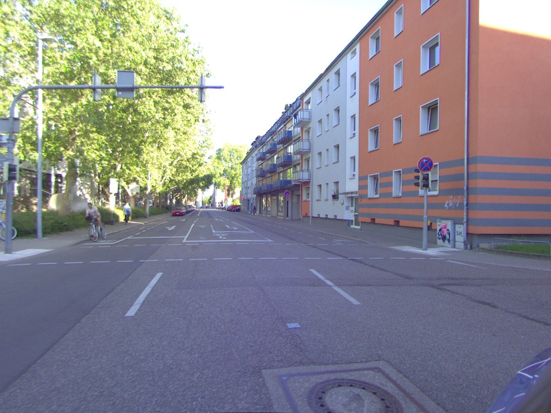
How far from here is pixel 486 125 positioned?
13199 millimetres

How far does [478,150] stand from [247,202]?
6612cm

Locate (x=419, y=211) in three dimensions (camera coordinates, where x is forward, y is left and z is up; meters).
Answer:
(16.60, -6.75, -0.24)

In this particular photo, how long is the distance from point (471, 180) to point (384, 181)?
625 centimetres

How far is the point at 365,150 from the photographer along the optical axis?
71.6ft

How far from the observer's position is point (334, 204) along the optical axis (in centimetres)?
2670

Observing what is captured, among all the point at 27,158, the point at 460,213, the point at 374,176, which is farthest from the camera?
the point at 374,176

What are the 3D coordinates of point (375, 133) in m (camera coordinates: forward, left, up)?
(21.31, -6.08, 4.29)

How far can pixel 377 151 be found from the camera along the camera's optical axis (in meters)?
20.4

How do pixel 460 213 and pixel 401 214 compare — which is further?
pixel 401 214

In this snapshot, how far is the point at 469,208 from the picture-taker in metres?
13.5

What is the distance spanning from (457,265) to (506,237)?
4.23 m

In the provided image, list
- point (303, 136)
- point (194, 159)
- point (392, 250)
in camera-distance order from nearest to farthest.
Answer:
1. point (392, 250)
2. point (303, 136)
3. point (194, 159)

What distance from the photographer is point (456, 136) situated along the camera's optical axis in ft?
46.9

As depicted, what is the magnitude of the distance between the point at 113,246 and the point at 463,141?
46.6 feet

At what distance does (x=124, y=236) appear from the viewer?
56.5ft

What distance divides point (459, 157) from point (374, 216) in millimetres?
7177

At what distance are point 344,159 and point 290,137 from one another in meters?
15.4

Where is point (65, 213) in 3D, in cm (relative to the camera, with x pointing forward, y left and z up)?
(1935, 1236, -42)

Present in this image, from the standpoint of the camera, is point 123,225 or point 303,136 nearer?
point 123,225

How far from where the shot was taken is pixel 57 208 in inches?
840

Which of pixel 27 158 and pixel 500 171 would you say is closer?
pixel 500 171

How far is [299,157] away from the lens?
37260 millimetres
